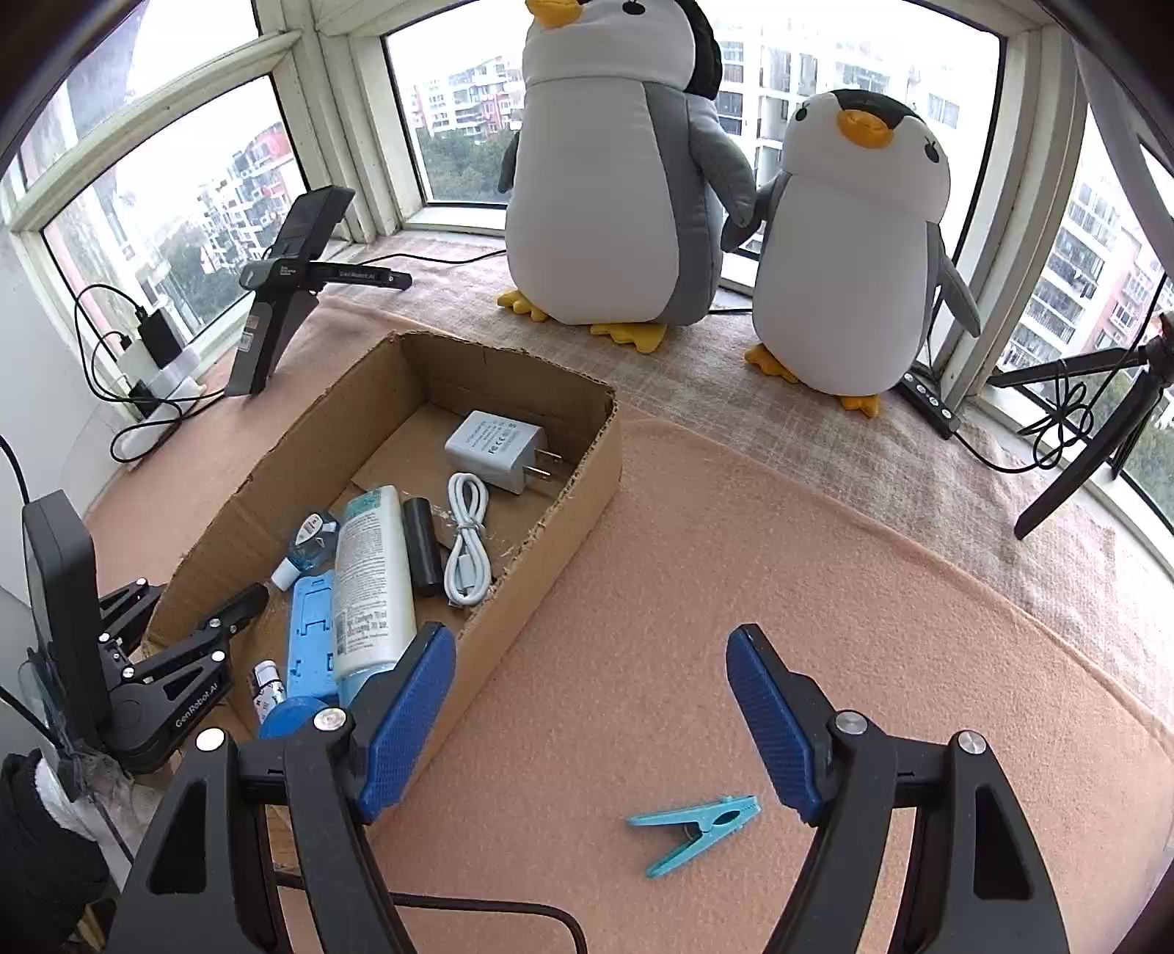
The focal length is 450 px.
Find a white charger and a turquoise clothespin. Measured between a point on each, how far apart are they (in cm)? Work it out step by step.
White charger: pixel (497, 450), depth ≈ 23.4 cm
Turquoise clothespin: pixel (693, 825), depth ≈ 15.2 cm
Gap across the image ≈ 18.8 cm
Depth gap = 23.4 - 15.2 = 8.2 cm
Straight-line distance = √(gap across the image² + depth gap²) = √(18.8² + 8.2²) = 20.5 cm
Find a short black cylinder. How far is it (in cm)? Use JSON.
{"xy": [424, 547], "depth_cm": 21.8}
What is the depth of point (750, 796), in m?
0.155
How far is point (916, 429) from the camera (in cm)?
26.5
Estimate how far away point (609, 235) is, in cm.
26.4
